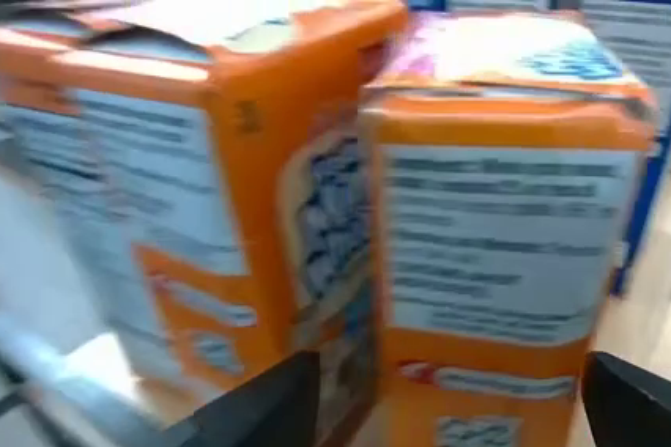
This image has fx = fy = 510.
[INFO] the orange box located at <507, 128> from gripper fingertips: 56mm
